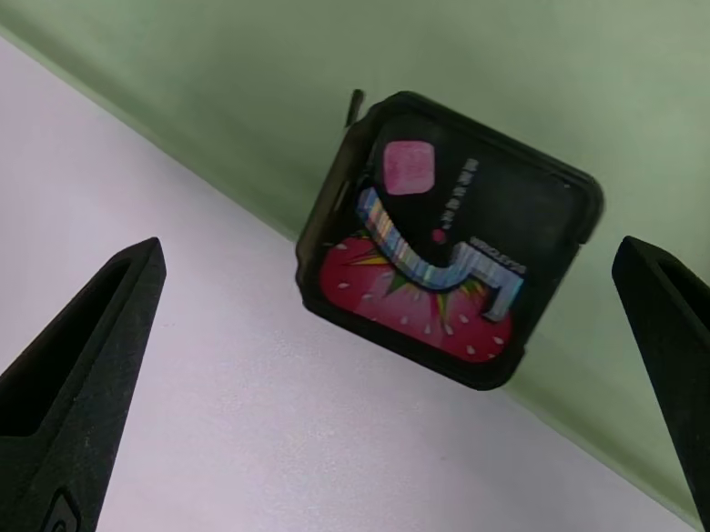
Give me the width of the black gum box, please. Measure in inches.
1.7 inches
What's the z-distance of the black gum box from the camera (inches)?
3.9 inches
